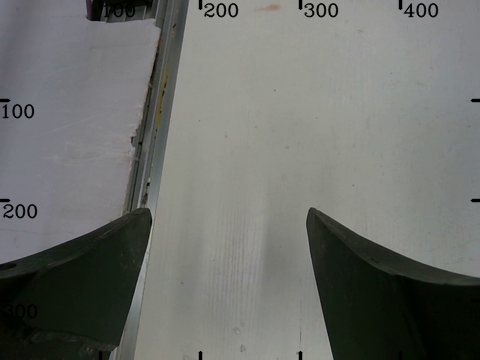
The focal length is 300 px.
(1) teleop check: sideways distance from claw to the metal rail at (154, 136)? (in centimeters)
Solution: 9.3 to the left
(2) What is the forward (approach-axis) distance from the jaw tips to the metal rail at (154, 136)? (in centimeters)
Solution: 17.3
